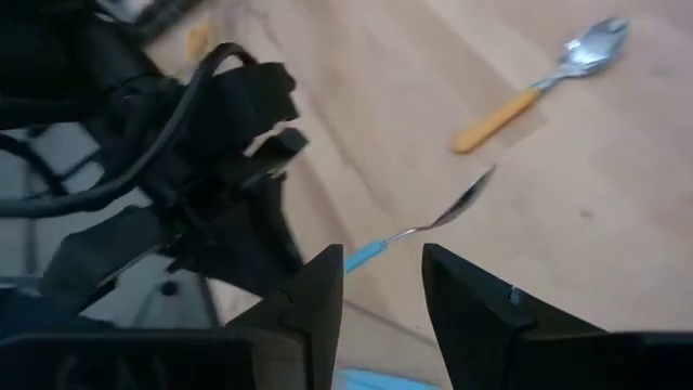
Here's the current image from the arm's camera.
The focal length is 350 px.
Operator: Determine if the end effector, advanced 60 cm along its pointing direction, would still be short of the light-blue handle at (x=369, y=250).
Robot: No
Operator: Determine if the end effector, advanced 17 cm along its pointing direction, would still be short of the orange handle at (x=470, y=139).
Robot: Yes
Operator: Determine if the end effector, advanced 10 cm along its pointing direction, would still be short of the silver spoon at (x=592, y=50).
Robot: Yes
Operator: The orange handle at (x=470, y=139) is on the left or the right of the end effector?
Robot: For the orange handle at (x=470, y=139), it's right.
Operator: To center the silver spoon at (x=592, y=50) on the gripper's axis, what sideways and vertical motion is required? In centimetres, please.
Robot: To line the gripper up with the silver spoon at (x=592, y=50) in its own frame, it should move 22.5 cm right and 7.2 cm up.
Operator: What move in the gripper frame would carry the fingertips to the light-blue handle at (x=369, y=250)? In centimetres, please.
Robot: Move the gripper 1.2 cm right, 13.0 cm down and 23.7 cm forward.
